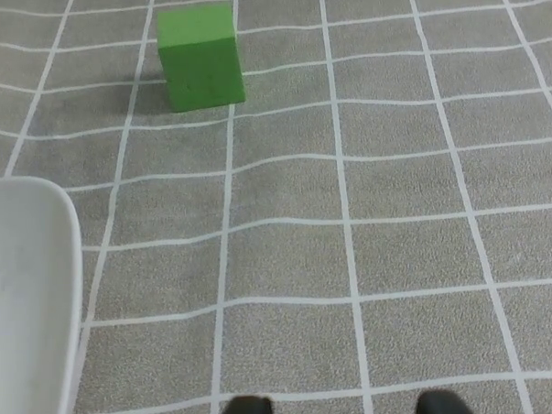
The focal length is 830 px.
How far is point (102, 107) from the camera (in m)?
0.404
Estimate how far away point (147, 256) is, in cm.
32.2
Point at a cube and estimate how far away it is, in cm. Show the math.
Pixel: (194, 29)
Edge pixels: (191, 8), (206, 107)
Size in the image = √((206 - 191)² + (107 - 8)²) = 100 px
Actual size ≈ 4.7 cm
Depth = focal length × actual size / size in the image = 830 × 4.7 / 100 = 39.0 cm
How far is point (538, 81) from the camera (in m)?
0.389
